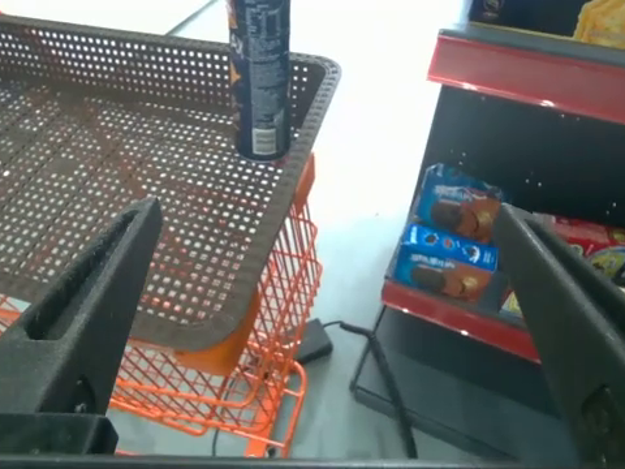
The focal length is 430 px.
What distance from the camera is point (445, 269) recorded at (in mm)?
626

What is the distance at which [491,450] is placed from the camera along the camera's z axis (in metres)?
0.92

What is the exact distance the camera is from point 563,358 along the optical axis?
9.8cm

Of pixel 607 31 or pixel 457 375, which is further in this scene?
pixel 457 375

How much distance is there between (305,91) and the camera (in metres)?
0.48

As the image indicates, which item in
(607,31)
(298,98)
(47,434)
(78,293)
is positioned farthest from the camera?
(298,98)

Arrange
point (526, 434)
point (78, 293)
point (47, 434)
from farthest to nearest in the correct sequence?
point (526, 434), point (78, 293), point (47, 434)

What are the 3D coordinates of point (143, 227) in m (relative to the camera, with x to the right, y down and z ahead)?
(-0.046, -0.002, 0.115)

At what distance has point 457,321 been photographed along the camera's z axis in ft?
2.20

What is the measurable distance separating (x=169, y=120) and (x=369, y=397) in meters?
0.77

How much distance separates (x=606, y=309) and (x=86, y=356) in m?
0.11

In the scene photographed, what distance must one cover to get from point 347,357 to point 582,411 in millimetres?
1063

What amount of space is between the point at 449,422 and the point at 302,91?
79.8cm

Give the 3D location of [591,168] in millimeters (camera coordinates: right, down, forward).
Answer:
(420, -99, 668)

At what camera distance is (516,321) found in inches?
25.04

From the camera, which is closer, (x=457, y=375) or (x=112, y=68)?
(x=112, y=68)

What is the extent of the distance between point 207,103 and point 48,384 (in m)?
0.51

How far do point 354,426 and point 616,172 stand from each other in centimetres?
72.8

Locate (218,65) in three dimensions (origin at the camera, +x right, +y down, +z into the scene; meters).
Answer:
(-0.111, -0.198, 0.505)

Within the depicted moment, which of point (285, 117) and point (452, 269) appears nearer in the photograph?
point (285, 117)

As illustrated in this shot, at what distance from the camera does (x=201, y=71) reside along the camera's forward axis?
51.4cm

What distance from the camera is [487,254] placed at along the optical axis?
2.022 feet

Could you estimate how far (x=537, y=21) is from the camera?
14.82 inches
